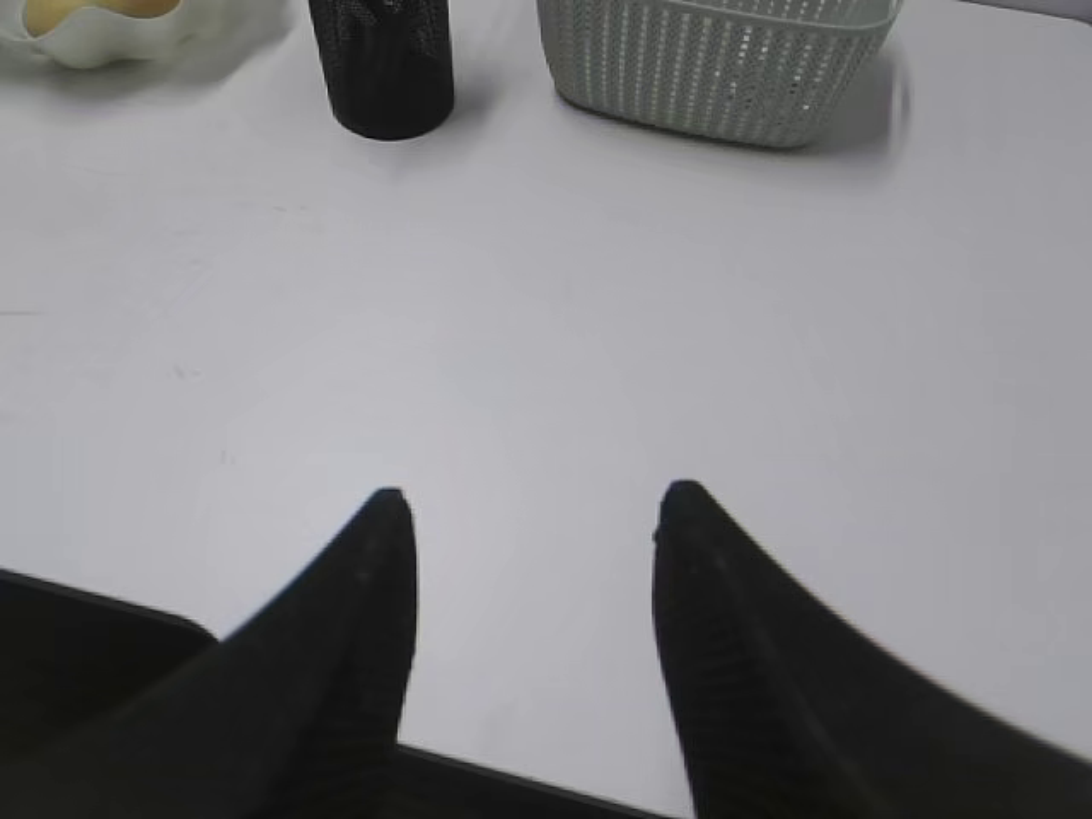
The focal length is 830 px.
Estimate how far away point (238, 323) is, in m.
0.409
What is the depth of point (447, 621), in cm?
32.7
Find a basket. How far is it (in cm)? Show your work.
Location: (756, 72)
Endpoints: (551, 74), (855, 74)
Apparent size = 855 − 551 = 304 px
Actual size ≈ 16.9 cm
Depth = focal length × actual size ÷ apparent size = 830 × 16.9 ÷ 304 = 46.1 cm
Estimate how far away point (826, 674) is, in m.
0.074
